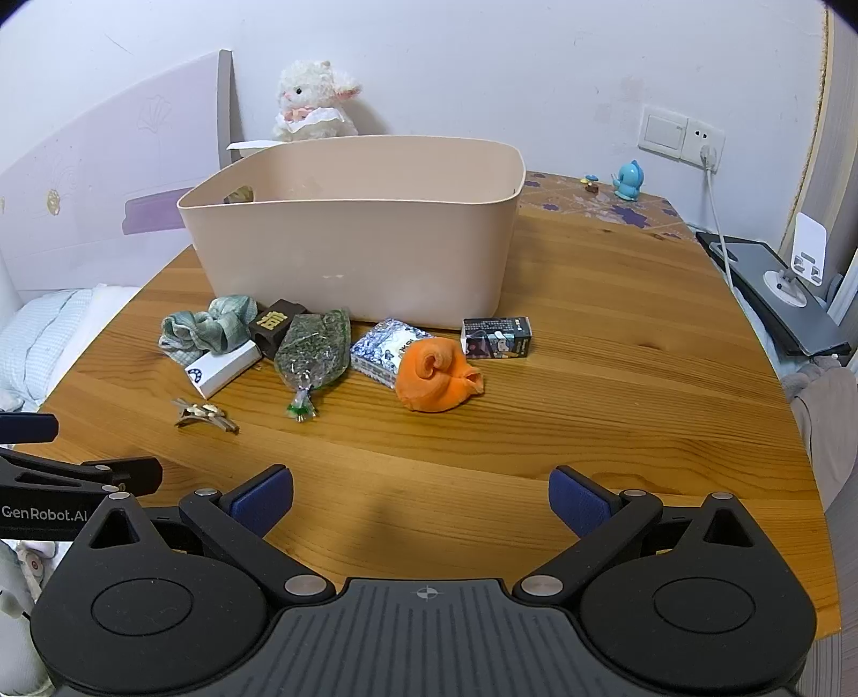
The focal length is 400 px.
The blue figurine at (630,182) lies at roughly 0.55 meters from the camera.
The orange cloth lies at roughly 0.25 meters from the camera.
The camera's distance to the white box at (209,371) comes out to 0.28 meters.
Width-wise, the orange cloth comes in at 0.05 meters.
